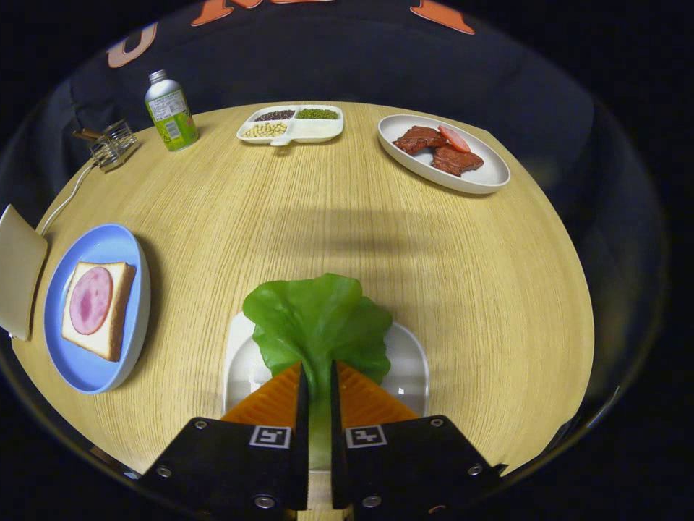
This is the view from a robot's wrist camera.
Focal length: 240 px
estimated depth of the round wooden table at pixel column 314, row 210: 8.9 in
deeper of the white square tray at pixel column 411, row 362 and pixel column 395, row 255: Pixel column 395, row 255
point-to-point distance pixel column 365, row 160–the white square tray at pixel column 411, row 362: 10.3 in
